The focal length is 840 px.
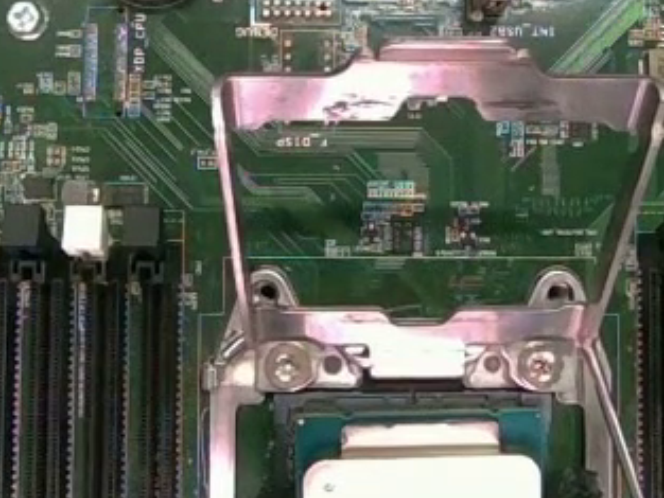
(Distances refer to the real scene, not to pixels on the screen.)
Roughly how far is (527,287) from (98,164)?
0.281ft

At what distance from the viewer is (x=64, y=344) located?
0.161 metres

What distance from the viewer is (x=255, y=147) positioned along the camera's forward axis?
0.162 m

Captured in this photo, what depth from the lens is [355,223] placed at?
0.162 m

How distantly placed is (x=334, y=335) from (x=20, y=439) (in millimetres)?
62

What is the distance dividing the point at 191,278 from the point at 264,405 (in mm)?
28

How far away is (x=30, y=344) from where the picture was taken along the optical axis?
0.160 m

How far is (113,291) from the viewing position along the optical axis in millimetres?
159

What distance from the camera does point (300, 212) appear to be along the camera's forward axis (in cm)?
16.2

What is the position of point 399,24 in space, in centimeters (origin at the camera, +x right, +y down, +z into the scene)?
(1.3, -4.4, 16.1)

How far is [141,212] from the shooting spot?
0.145 m

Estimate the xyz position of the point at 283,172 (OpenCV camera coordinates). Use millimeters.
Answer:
(-9, -15, 162)

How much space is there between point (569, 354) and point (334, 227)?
5.0 centimetres

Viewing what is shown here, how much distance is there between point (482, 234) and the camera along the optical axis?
0.162m

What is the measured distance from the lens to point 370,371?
156mm

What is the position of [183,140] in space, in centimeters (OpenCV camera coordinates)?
(-2.8, -2.1, 16.2)

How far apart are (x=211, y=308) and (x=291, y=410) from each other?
0.024 metres

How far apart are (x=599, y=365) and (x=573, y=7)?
0.228 ft
